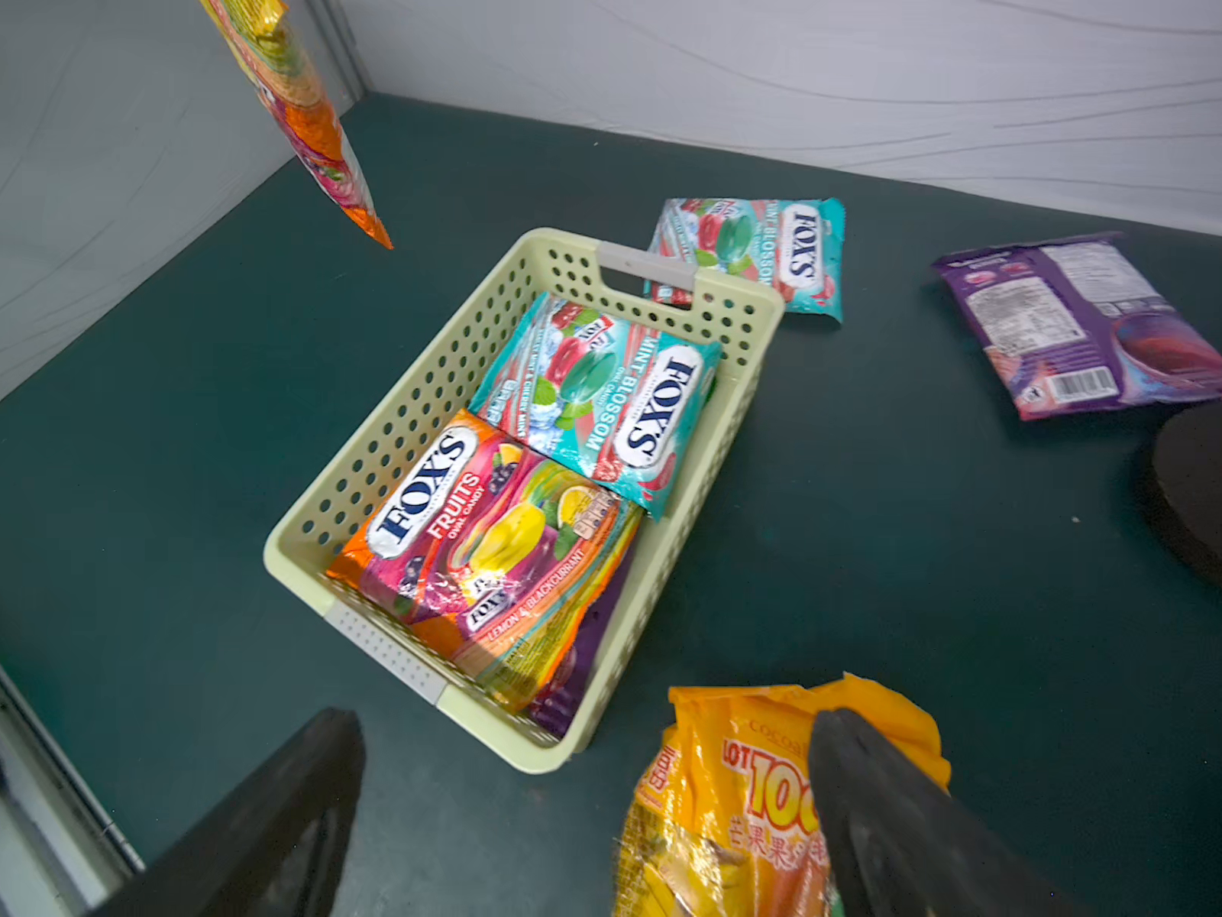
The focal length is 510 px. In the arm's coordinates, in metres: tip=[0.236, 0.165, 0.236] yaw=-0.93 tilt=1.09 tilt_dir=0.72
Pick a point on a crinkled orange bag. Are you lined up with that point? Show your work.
Crinkled orange bag: at (720, 838)
Going straight down, the gripper lands at: (633, 804)
Offset right in the image ≈ 0.037 m
Offset up in the image ≈ -0.012 m
Image right, in the arm's axes = (cos(yaw), sin(yaw)) = (cos(-0.93), sin(-0.93)) = (0.598, -0.802)
Image up, in the arm's axes = (-sin(yaw), cos(yaw)) = (0.802, 0.598)
Move = offset right × image right + offset up × image up = 0.037 × (0.598, -0.802) + (-0.012) × (0.802, 0.598) = (0.013, -0.037) m
Target = tip + move = (0.236, 0.165) + (0.013, -0.037) = (0.249, 0.128) m
Distance to move = √(0.013² + (-0.037)²) = 0.039 m
Lined up (within 0.02 m)? 0.039 ≥ 0.02, so no
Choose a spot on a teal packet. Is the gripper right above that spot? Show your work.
Teal packet: at (593, 390)
Going straight down, the gripper lands at: (633, 804)
Offset right in the image ≈ -0.015 m
Offset up in the image ≈ 0.234 m
Image right, in the arm's axes = (cos(yaw), sin(yaw)) = (cos(-0.93), sin(-0.93)) = (0.598, -0.802)
Image up, in the arm's axes = (-sin(yaw), cos(yaw)) = (0.802, 0.598)
Move = offset right × image right + offset up × image up = -0.015 × (0.598, -0.802) + 0.234 × (0.802, 0.598) = (0.179, 0.152) m
Target = tip + move = (0.236, 0.165) + (0.179, 0.152) = (0.415, 0.317) m
Distance to move = √(0.179² + 0.152²) = 0.235 m
Lined up (within 0.02 m)? 0.235 ≥ 0.02, so no
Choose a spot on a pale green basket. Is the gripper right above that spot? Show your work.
Pale green basket: at (735, 310)
Going straight down, the gripper lands at: (633, 804)
Offset right in the image ≈ 0.088 m
Offset up in the image ≈ 0.271 m
Image right, in the arm's axes = (cos(yaw), sin(yaw)) = (cos(-0.93), sin(-0.93)) = (0.598, -0.802)
Image up, in the arm's axes = (-sin(yaw), cos(yaw)) = (0.802, 0.598)
Move = offset right × image right + offset up × image up = 0.088 × (0.598, -0.802) + 0.271 × (0.802, 0.598) = (0.270, 0.091) m
Target = tip + move = (0.236, 0.165) + (0.270, 0.091) = (0.506, 0.256) m
Distance to move = √(0.270² + 0.091²) = 0.285 m
Lined up (within 0.02 m)? 0.285 ≥ 0.02, so no
